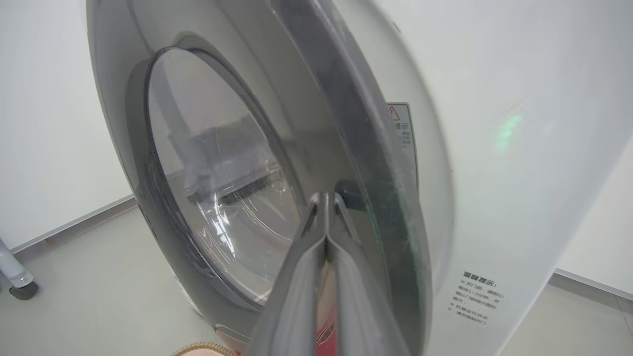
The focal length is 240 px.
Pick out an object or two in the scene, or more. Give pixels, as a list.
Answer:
- small printed label [474,295]

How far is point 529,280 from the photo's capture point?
0.142 meters

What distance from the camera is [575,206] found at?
11.8 centimetres

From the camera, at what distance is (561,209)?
0.397 ft
